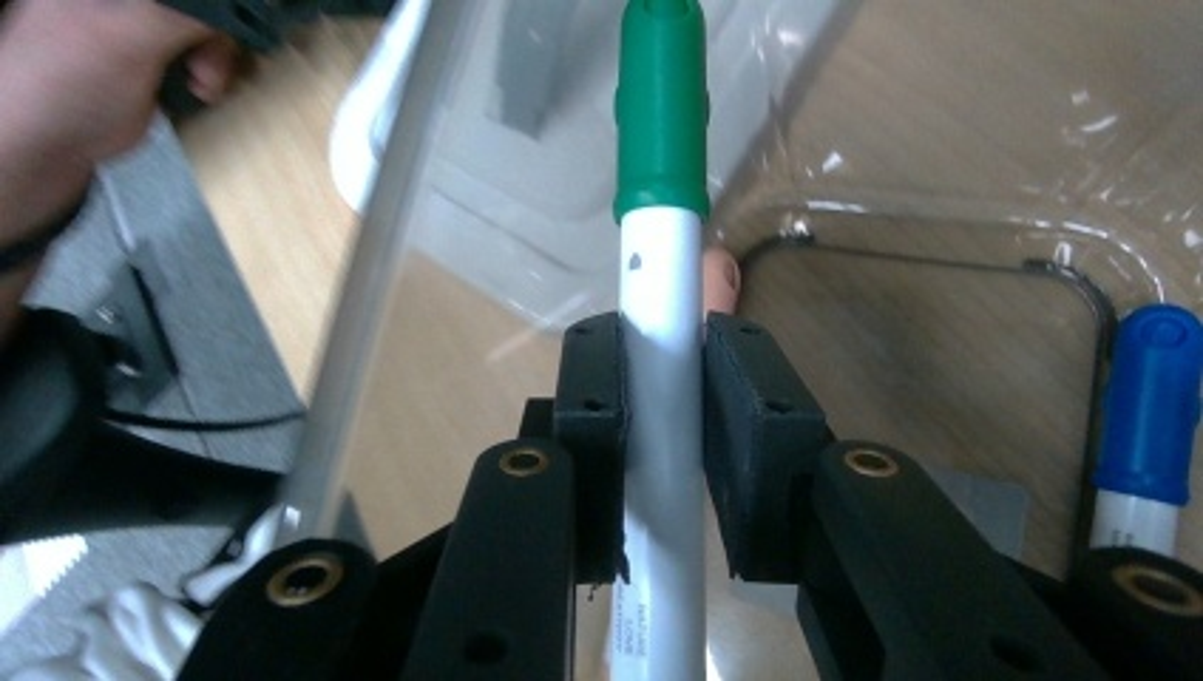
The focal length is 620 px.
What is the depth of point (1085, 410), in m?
0.16
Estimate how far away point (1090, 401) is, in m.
0.16
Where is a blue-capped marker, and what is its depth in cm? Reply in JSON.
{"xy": [1150, 404], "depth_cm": 14.4}
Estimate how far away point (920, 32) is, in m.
0.20
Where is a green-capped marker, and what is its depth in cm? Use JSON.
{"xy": [662, 106], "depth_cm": 10.8}
